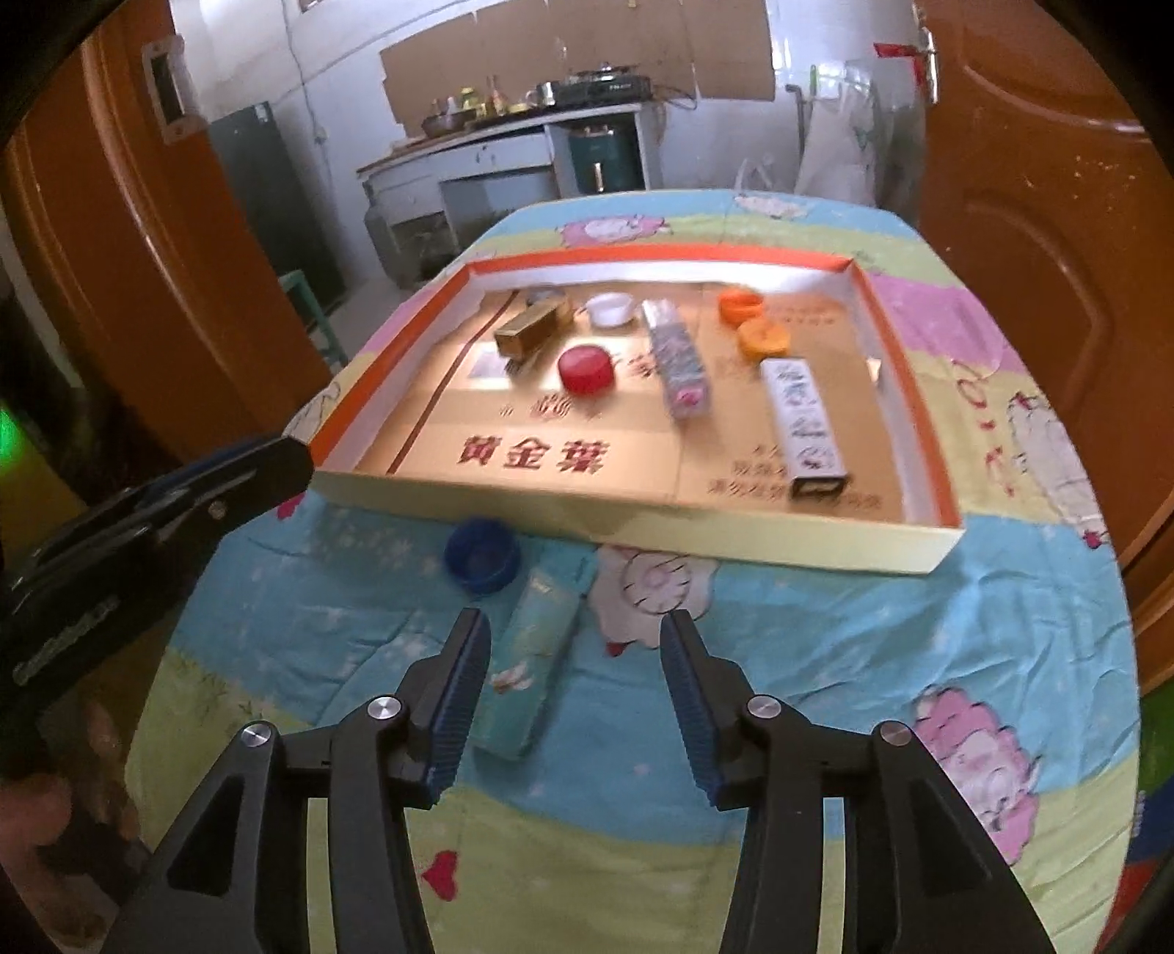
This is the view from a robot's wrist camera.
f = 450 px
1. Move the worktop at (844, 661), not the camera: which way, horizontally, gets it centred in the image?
left
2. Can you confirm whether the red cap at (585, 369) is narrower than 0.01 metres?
no
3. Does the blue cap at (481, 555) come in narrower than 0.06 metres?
yes
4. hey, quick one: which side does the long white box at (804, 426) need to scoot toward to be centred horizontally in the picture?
left
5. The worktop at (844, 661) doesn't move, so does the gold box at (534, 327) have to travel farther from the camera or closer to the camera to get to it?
closer
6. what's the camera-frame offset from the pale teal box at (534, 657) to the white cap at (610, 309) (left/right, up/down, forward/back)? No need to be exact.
0.03 metres to the right / 0.17 metres up / 0.12 metres forward
